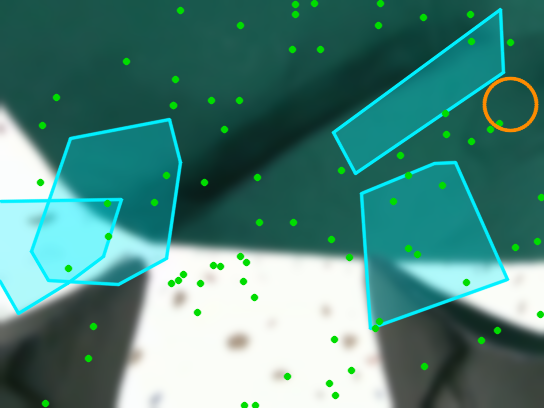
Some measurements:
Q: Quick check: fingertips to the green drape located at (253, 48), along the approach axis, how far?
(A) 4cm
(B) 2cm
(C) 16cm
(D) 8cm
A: C
